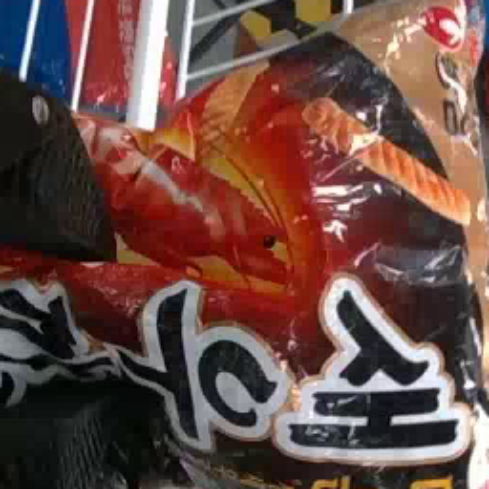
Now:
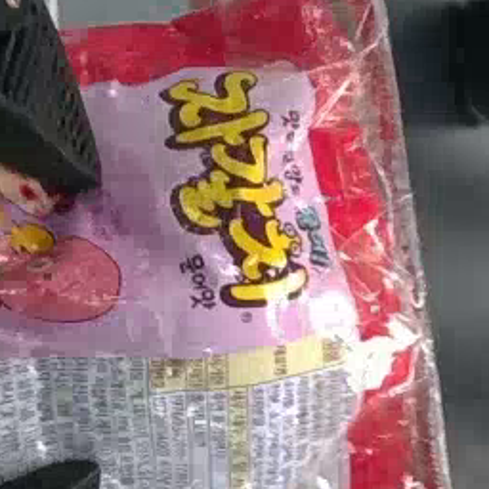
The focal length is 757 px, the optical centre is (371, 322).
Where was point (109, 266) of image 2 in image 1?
out of view
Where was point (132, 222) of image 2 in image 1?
out of view
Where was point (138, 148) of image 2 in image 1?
out of view
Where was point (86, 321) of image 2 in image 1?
out of view
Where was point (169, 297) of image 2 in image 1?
out of view
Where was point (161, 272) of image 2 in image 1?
out of view
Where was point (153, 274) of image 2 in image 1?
out of view
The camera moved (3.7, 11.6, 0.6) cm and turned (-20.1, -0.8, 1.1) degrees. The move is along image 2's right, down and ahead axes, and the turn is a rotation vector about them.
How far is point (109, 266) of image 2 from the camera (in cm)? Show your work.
Same point in image 1: out of view, so can't triangulate
Depth ≈ 14.8 cm
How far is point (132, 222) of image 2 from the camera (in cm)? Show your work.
Same point in image 1: out of view, so can't triangulate
Depth ≈ 15.3 cm
